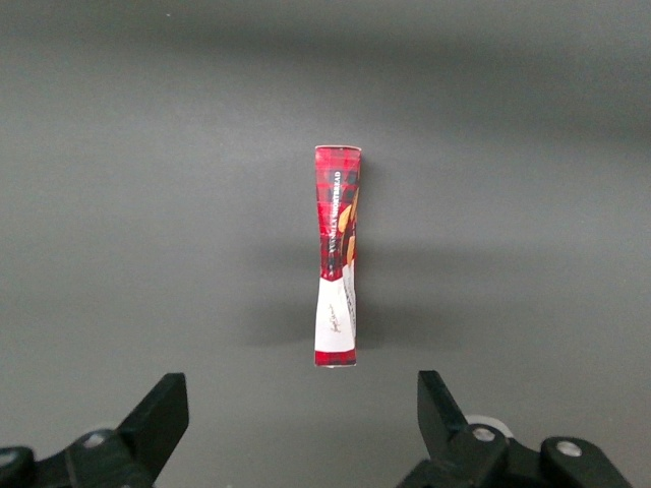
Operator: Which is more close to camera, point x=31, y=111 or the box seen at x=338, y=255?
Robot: The box seen at x=338, y=255.
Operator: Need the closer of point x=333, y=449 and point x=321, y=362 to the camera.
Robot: Point x=321, y=362.
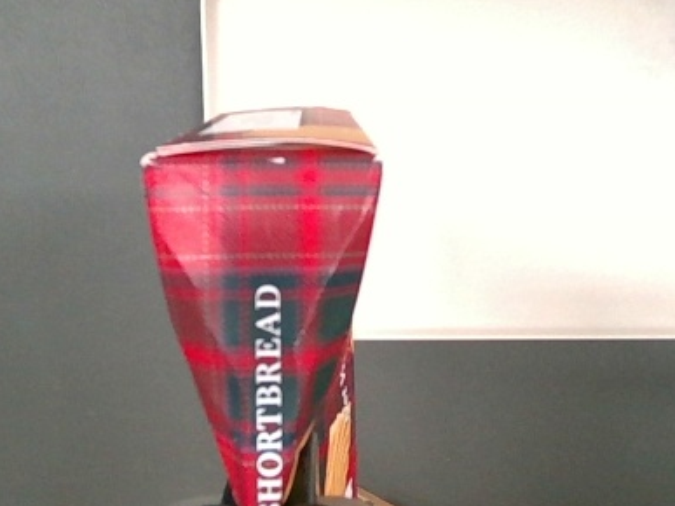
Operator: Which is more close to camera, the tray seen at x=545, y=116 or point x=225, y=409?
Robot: Point x=225, y=409.
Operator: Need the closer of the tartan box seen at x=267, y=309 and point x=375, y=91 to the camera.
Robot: The tartan box seen at x=267, y=309.
